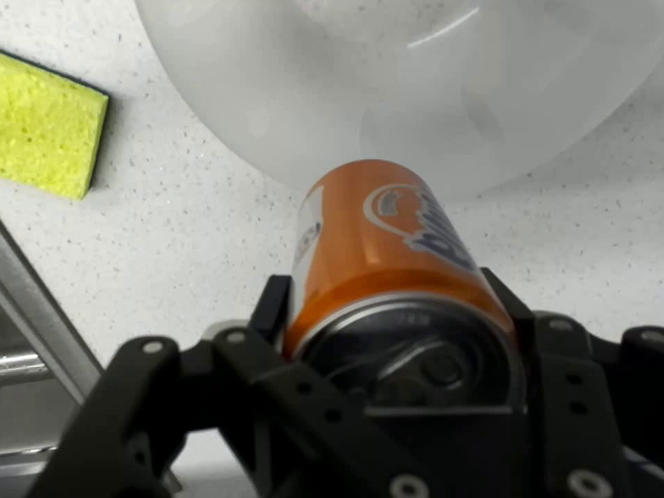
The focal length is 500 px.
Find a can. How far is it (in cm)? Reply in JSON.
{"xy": [400, 324], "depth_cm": 12.0}
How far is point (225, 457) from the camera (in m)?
0.512
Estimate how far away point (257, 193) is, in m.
0.327
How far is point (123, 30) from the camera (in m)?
0.269
